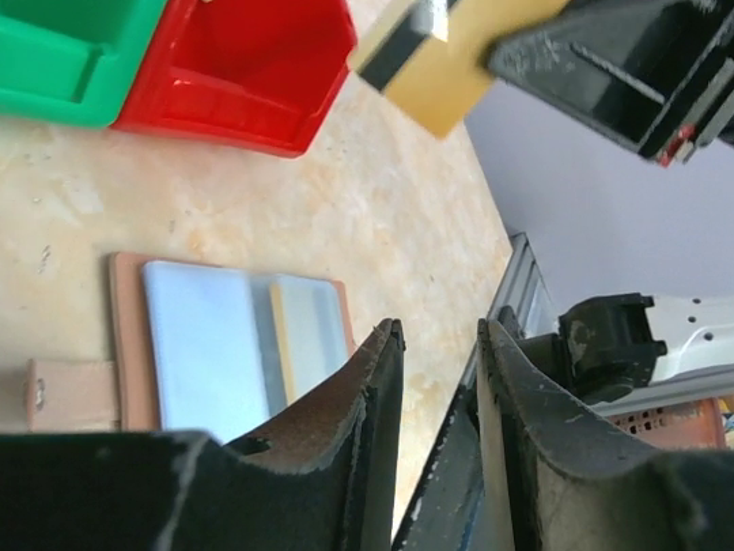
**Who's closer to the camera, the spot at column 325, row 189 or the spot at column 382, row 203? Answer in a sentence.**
The spot at column 325, row 189 sits closer.

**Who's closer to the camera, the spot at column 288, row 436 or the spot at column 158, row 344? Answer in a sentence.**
The spot at column 288, row 436 sits closer.

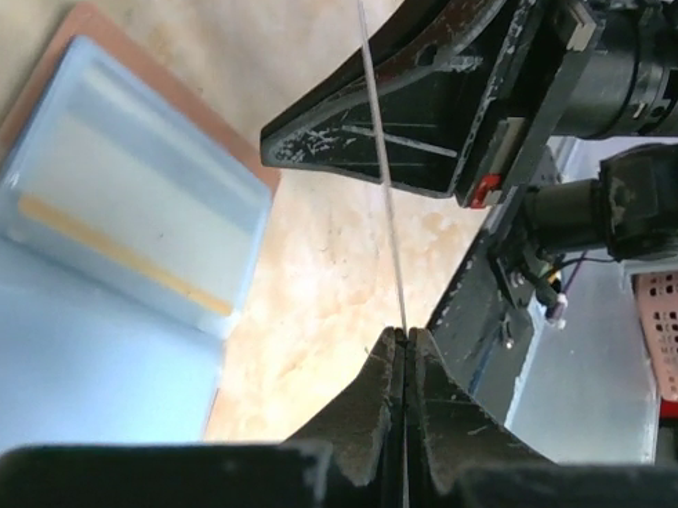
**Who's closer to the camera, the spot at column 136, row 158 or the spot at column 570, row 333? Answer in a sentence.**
The spot at column 136, row 158 sits closer.

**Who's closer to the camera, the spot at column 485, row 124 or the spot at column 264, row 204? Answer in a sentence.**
The spot at column 485, row 124 sits closer.

